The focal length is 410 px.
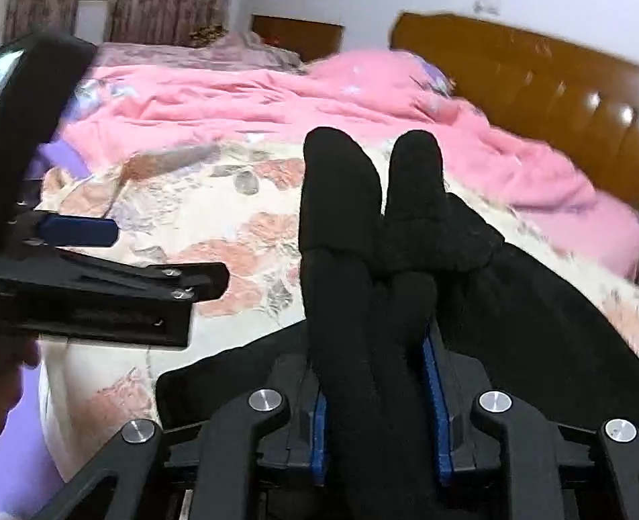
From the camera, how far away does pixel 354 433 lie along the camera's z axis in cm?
8.7

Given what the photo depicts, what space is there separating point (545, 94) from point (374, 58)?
80.6cm

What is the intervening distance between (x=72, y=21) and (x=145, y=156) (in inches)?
153.50

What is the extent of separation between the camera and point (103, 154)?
64.4cm

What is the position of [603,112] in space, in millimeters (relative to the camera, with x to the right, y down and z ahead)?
(1173, -599, 1351)

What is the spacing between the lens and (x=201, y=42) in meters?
3.725

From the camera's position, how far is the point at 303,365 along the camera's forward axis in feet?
0.334

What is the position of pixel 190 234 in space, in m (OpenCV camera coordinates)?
(-0.130, -0.024, 0.404)

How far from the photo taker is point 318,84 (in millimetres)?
1335

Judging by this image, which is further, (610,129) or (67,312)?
(610,129)

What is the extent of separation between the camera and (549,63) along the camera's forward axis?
1521 millimetres

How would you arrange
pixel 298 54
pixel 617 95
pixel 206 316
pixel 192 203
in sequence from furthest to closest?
pixel 298 54, pixel 617 95, pixel 192 203, pixel 206 316

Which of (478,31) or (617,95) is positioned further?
(478,31)

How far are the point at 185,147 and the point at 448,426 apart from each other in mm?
501

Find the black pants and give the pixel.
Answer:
(559, 344)

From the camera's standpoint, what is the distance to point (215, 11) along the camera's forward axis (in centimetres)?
377.5

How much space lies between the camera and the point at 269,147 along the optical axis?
0.633m

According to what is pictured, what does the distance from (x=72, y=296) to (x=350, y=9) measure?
307.5cm
